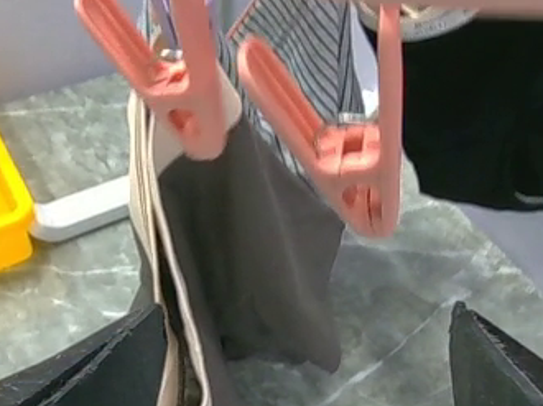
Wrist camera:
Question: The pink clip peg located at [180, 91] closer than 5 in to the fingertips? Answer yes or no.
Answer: Yes

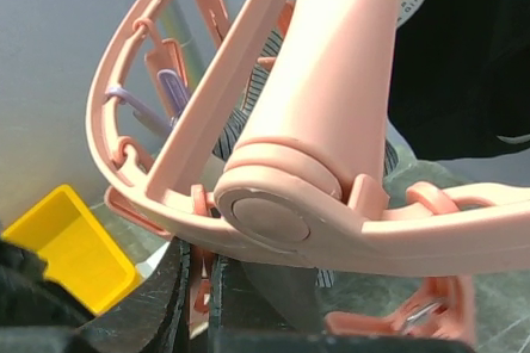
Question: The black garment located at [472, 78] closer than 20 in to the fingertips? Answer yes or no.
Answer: Yes

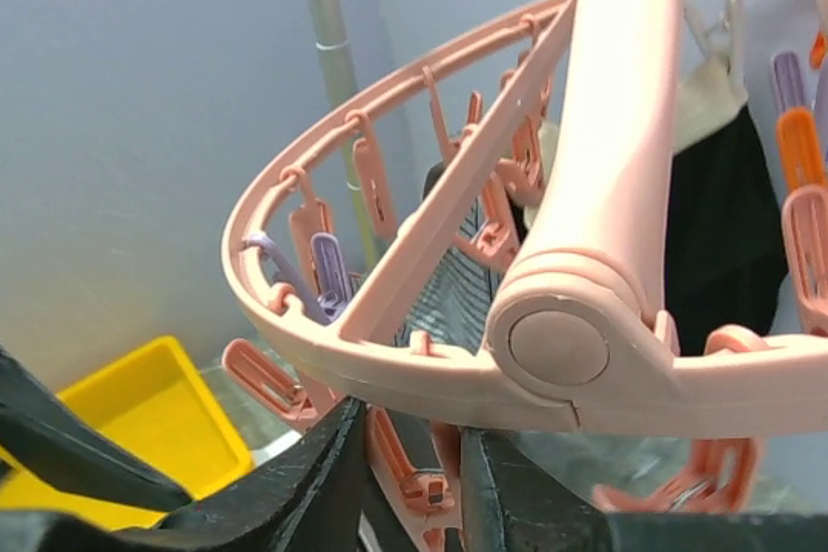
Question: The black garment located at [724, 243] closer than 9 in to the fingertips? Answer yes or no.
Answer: No

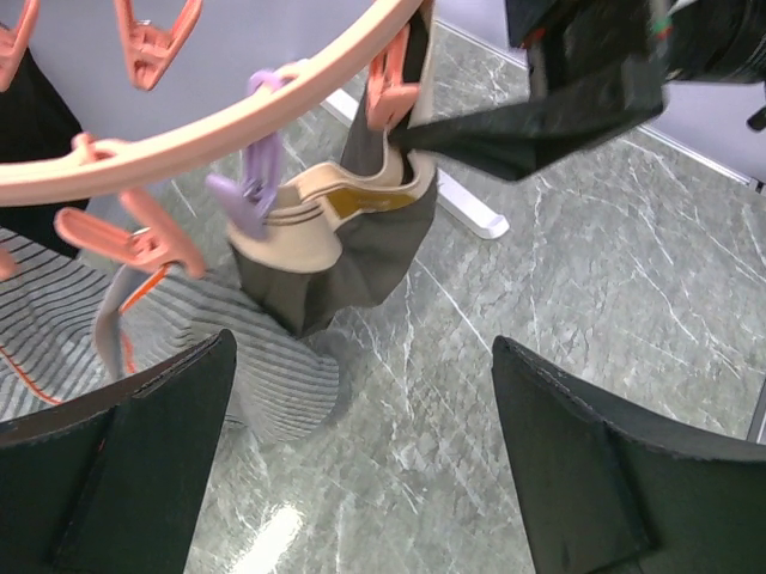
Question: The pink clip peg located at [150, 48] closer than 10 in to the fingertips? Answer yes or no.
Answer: Yes

